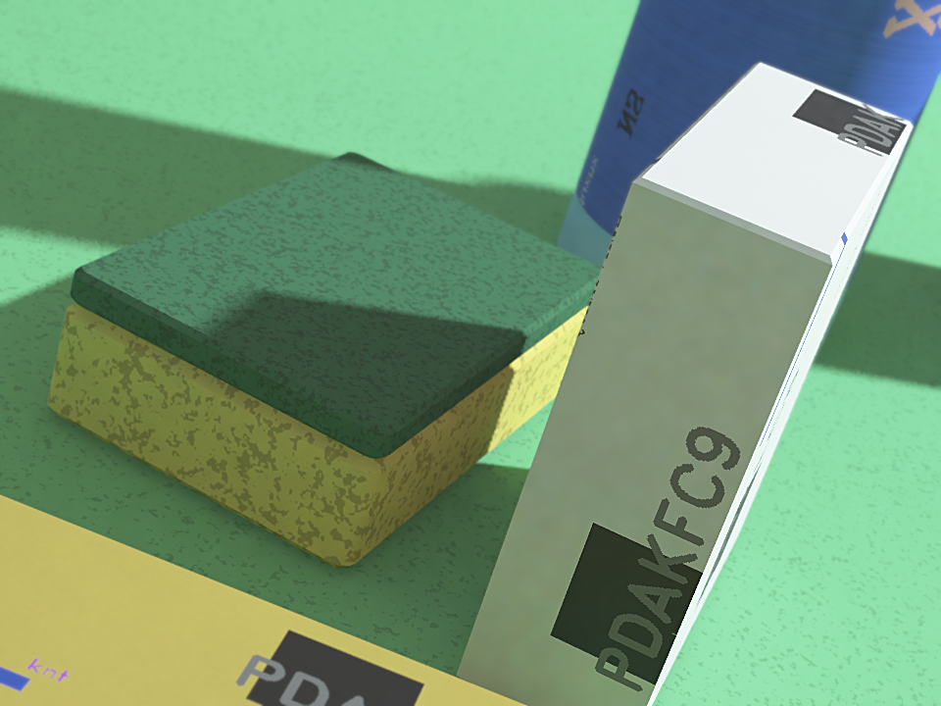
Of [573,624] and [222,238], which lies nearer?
[573,624]

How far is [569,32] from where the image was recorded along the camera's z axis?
57.6cm

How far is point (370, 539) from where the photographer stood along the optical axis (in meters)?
0.283

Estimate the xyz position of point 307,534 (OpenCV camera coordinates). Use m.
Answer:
(-0.025, 0.028, 0.280)

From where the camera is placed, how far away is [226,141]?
1.375ft

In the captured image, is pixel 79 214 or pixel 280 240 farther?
pixel 79 214

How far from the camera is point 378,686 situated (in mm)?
198

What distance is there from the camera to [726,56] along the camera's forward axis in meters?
0.368

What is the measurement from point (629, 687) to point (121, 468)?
0.090m

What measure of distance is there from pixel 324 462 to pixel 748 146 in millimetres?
79

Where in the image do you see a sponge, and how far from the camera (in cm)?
[321, 349], 28.5 cm

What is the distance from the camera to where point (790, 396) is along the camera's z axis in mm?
280

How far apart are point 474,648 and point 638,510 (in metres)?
0.035

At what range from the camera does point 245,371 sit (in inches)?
10.86

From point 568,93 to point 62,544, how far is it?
0.341 metres

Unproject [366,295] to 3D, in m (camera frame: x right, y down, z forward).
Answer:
(-0.018, -0.010, 0.306)

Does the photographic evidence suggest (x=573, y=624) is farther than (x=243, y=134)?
No

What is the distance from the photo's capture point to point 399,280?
1.033ft
